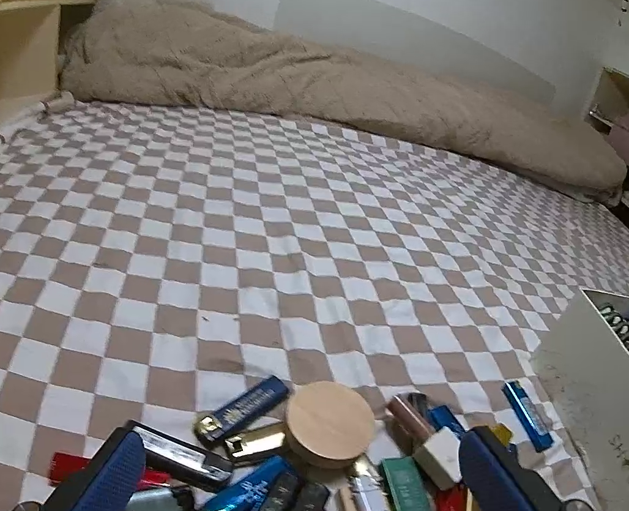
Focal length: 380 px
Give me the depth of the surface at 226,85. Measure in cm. around 86.9 centimeters
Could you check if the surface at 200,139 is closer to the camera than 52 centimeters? no
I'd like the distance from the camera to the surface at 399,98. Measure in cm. around 98.0 centimeters
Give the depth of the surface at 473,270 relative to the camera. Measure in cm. around 52.4 centimeters
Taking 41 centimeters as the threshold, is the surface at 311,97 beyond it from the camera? yes
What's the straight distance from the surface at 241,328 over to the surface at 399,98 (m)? around 0.880 meters
